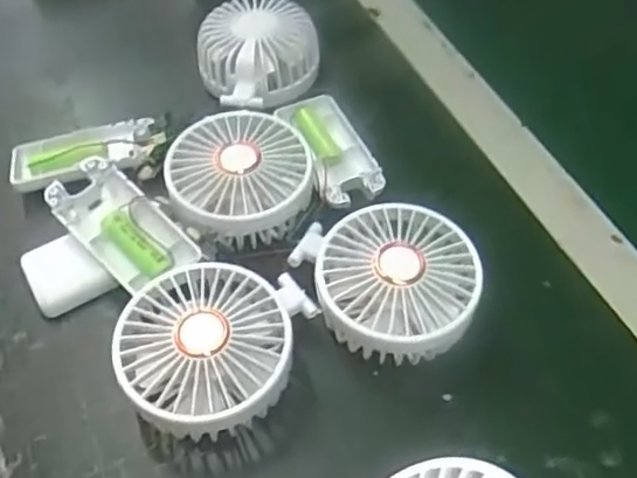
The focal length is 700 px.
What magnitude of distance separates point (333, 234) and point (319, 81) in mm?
193

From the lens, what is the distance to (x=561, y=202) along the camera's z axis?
1.483 feet

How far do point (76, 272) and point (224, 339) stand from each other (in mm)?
116

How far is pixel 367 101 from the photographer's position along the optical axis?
0.52 meters

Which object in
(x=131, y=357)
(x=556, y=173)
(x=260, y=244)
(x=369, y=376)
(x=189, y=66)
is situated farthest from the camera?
(x=189, y=66)

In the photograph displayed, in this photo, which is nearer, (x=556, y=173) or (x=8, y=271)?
(x=8, y=271)

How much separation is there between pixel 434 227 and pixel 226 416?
0.15 m

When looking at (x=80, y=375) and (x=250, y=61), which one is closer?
(x=80, y=375)

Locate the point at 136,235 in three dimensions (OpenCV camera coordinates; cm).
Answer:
(-10.3, -0.2, 39.6)

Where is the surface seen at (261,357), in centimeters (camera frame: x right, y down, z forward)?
(-2.8, 5.7, 34.3)

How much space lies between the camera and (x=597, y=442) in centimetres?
36.0

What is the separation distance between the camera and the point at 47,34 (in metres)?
0.64

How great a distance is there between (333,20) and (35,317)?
1.091ft

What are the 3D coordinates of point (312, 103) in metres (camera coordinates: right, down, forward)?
(-0.004, -0.095, 0.488)

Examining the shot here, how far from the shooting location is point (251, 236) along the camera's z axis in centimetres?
42.0

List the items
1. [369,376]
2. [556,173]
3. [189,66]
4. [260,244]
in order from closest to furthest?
1. [369,376]
2. [260,244]
3. [556,173]
4. [189,66]

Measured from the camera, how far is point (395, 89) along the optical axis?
0.52 meters

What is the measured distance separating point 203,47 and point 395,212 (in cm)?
19.9

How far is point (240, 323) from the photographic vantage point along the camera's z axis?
34.9cm

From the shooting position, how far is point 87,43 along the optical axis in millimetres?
625

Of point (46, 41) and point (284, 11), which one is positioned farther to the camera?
point (46, 41)

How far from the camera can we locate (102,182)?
420 millimetres

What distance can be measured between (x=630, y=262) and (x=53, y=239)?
0.35 m
